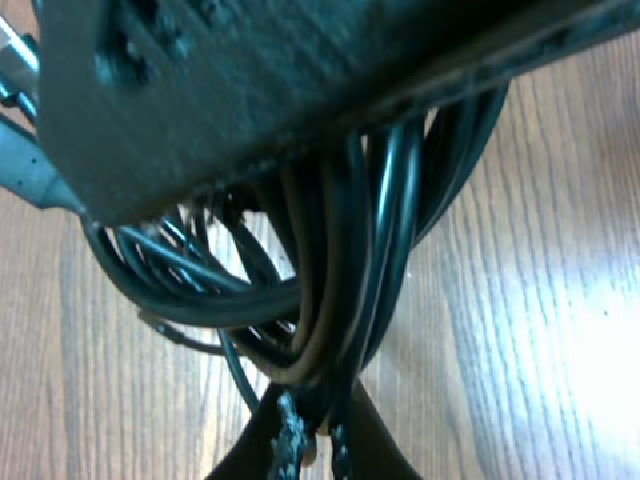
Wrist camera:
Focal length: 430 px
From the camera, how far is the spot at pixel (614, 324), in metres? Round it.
About 0.26 metres.
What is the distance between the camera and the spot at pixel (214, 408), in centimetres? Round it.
About 29 centimetres.
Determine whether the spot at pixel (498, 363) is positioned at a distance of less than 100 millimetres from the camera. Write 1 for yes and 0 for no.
0
